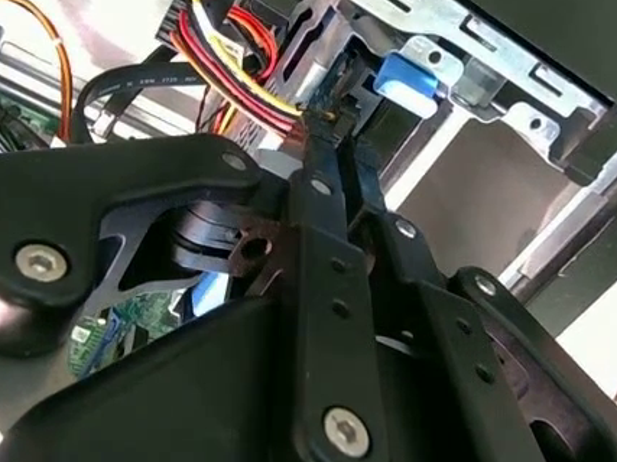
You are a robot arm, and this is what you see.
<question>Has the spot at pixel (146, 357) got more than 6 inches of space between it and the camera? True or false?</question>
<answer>false</answer>
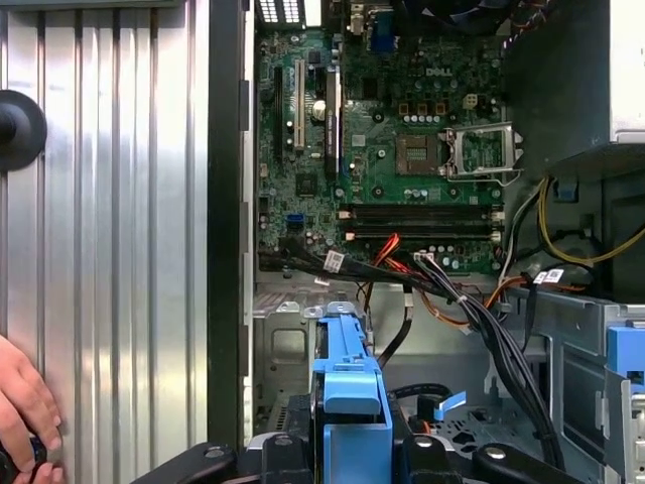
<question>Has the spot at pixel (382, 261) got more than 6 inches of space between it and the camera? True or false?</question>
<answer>true</answer>
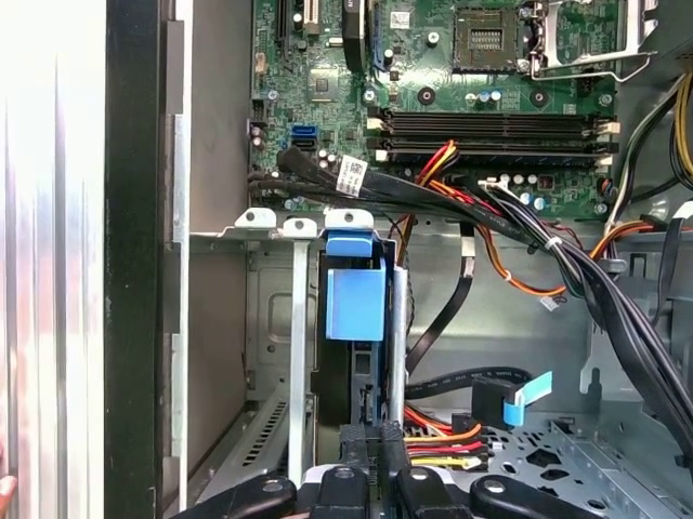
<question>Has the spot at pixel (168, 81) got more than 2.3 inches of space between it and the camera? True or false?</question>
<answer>true</answer>
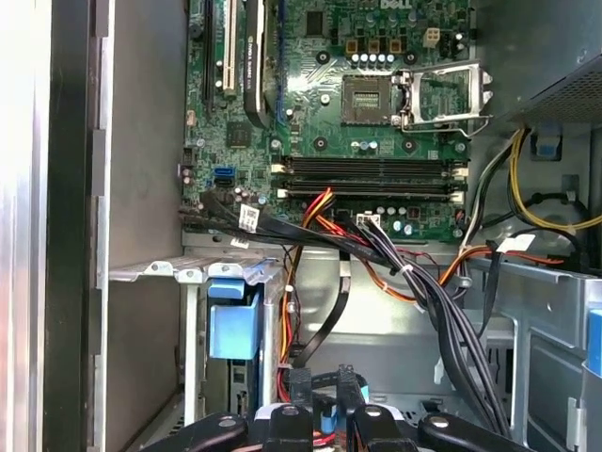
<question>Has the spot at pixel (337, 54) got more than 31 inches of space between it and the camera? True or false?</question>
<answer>false</answer>
